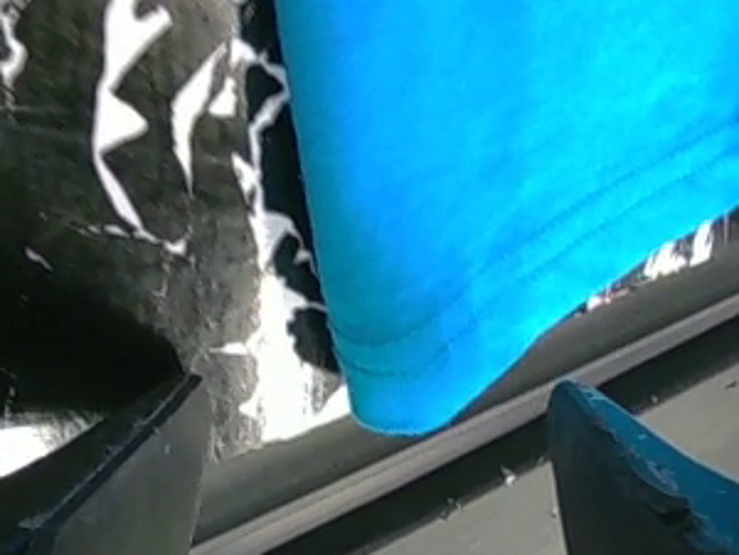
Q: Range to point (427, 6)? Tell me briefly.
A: Somewhere near 13 centimeters.
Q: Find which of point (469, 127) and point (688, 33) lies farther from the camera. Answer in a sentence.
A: The farther one is point (688, 33).
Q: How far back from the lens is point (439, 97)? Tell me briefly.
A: Estimated at 14 centimeters.
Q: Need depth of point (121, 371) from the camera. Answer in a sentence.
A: I'd estimate 14 centimeters.
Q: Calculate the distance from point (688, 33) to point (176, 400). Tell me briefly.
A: About 11 centimeters apart.
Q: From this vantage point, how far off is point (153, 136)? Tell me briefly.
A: About 13 centimeters from the camera.
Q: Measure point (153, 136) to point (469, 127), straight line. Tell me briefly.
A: Close to 5 centimeters.
